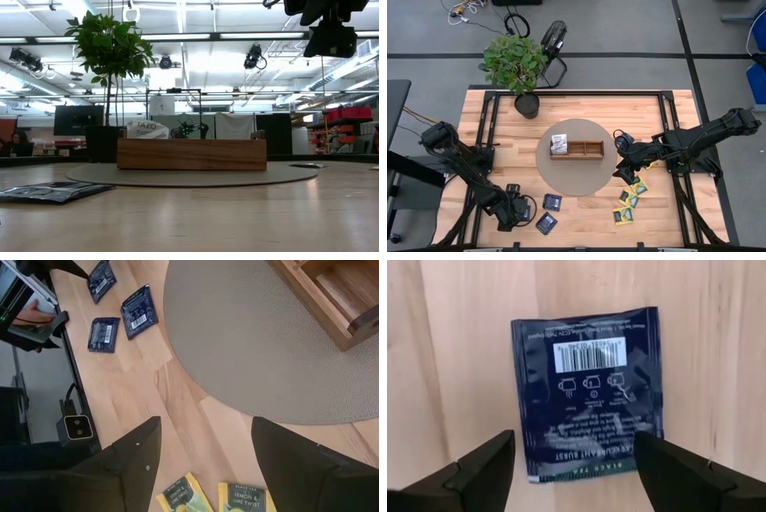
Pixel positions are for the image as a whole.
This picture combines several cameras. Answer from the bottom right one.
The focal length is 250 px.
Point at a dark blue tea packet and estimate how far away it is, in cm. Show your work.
Location: (586, 395)
Endpoints: (584, 316), (599, 476)
Size in the image = √((599 − 584)² + (476 − 316)²) = 161 px
Actual size ≈ 7.3 cm
Depth = focal length × actual size ÷ size in the image = 250 × 7.3 ÷ 161 = 11.3 cm
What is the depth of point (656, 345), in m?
0.11
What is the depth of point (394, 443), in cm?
11.2
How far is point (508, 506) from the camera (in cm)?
12.2
